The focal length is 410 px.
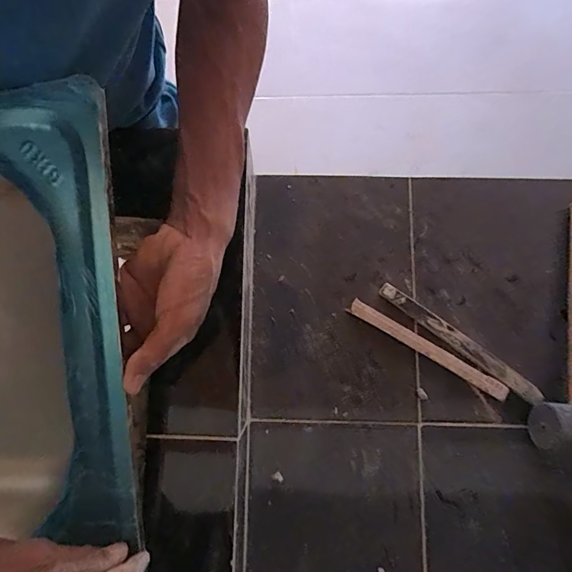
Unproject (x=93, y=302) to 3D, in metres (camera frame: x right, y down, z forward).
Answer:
(-0.141, 0.012, 0.295)

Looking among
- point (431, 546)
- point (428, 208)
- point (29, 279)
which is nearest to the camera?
point (29, 279)

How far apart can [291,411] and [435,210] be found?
0.305 metres

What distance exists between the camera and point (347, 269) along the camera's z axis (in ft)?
1.638

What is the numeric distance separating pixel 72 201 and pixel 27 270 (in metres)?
0.174

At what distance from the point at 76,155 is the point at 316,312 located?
0.303 m

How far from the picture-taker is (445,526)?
45.7 centimetres

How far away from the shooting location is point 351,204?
1.680 feet

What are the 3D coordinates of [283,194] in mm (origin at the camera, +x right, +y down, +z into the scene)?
(-4, -116, 514)

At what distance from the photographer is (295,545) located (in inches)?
17.84

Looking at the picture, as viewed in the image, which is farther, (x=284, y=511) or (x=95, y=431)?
(x=284, y=511)

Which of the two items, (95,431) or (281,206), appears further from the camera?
(281,206)

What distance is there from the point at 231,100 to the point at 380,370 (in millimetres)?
331

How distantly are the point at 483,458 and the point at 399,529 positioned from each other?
0.401 feet

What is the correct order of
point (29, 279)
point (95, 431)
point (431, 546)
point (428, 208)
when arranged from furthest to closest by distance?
1. point (428, 208)
2. point (431, 546)
3. point (29, 279)
4. point (95, 431)

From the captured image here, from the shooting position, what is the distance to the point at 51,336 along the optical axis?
1.386ft

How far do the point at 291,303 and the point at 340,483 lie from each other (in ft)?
0.683

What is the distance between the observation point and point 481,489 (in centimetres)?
46.2

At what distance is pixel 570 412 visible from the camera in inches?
17.24

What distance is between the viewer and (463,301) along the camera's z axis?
1.660 ft

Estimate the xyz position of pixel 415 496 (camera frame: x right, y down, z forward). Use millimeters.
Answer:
(143, 233, 462)

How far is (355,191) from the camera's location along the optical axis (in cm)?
51.7

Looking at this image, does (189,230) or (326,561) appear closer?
(189,230)
